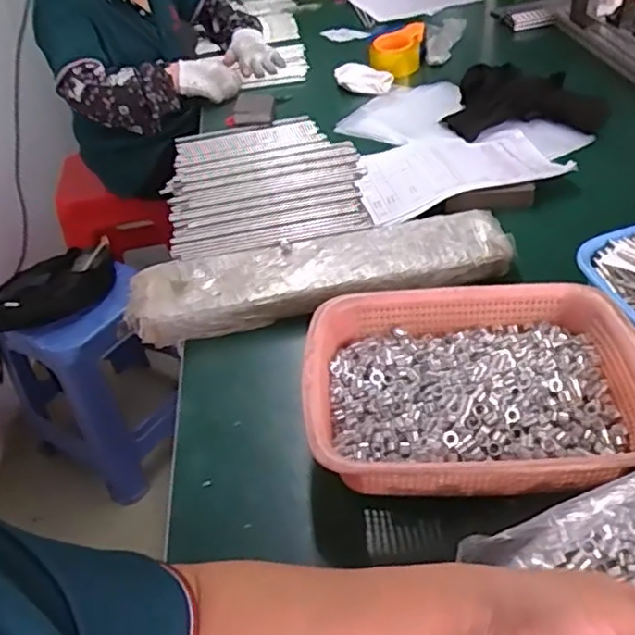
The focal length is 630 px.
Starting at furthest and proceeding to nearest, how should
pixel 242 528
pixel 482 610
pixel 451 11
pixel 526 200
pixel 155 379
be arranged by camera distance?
pixel 155 379
pixel 451 11
pixel 526 200
pixel 242 528
pixel 482 610

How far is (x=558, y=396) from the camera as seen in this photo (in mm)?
551

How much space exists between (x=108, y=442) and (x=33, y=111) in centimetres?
71.0

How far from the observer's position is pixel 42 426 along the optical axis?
134.7 centimetres

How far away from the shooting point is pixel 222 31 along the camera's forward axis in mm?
1330

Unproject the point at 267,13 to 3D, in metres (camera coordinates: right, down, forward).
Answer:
(-0.125, -0.755, 1.562)

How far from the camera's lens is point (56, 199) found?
1452 millimetres

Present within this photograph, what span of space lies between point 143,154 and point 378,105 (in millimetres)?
568

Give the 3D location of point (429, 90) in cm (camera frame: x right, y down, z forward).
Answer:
(20.2, -41.1, 113.7)

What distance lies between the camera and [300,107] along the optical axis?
1.168 metres

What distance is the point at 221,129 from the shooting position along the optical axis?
1.089 m

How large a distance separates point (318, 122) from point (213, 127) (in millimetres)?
185

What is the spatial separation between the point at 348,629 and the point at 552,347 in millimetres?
345

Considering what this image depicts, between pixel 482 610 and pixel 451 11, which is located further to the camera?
pixel 451 11

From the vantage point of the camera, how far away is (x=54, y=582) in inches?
11.55

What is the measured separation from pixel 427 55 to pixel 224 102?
0.410 metres

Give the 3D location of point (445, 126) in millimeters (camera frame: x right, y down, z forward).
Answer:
(210, -313, 1030)

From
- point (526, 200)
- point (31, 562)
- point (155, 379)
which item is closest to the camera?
point (31, 562)

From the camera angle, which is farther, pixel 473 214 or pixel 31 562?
pixel 473 214

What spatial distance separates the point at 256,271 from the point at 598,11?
3.239 feet

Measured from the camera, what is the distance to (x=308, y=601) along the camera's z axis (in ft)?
1.280

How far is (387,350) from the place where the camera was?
0.614 meters

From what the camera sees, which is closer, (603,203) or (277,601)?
(277,601)
